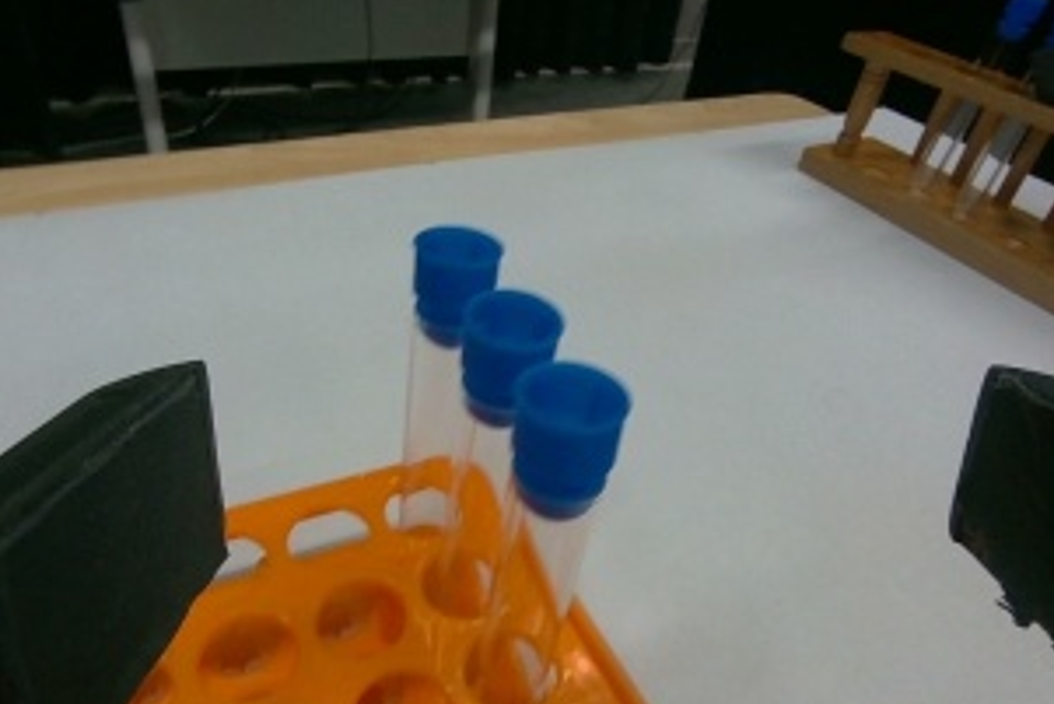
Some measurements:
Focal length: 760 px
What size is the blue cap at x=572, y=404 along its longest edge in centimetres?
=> 2.3 cm
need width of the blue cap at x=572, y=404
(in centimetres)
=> 1.5 cm
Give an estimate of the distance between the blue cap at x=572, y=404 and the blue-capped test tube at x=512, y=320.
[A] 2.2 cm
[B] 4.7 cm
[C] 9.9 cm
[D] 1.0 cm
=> A
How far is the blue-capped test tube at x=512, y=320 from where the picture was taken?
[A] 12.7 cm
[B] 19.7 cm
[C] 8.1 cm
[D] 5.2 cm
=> A
